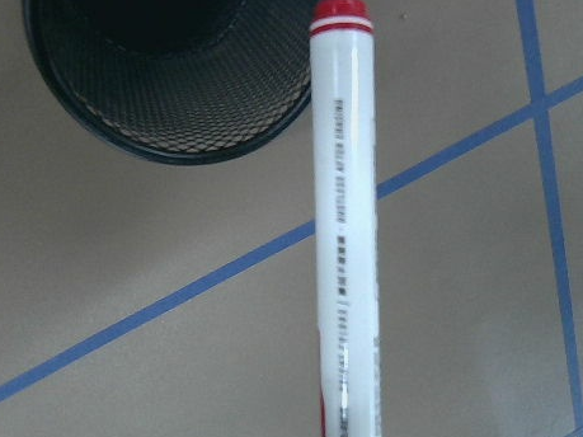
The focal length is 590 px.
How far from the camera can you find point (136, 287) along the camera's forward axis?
1.173 feet

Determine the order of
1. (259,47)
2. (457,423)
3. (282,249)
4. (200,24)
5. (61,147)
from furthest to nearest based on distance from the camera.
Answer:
(457,423) → (282,249) → (61,147) → (200,24) → (259,47)

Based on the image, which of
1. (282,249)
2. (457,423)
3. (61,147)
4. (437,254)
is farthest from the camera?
(457,423)

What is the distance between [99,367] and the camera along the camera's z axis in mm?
384

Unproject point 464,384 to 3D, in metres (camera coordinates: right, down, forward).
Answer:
(0.149, 0.143, 0.502)

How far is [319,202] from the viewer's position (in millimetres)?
135

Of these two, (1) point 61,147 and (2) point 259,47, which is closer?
(2) point 259,47

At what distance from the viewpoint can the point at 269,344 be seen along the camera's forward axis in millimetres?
414

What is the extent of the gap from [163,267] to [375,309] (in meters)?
0.240

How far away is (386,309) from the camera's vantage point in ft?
1.397

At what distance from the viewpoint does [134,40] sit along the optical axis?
274 mm

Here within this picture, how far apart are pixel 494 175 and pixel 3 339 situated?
321 mm

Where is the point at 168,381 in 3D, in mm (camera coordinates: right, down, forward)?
(-85, 112, 407)

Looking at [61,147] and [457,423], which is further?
[457,423]

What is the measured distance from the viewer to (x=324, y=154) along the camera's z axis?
5.21 inches

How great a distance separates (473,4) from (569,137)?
4.97 inches

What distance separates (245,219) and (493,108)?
0.164 m

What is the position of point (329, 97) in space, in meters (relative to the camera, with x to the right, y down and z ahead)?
(0.008, -0.027, 0.130)

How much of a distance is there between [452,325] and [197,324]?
7.87 inches

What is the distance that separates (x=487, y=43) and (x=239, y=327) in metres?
0.234

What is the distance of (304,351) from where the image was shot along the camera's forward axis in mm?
426

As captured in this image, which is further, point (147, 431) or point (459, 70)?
point (147, 431)

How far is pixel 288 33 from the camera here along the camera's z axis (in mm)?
233
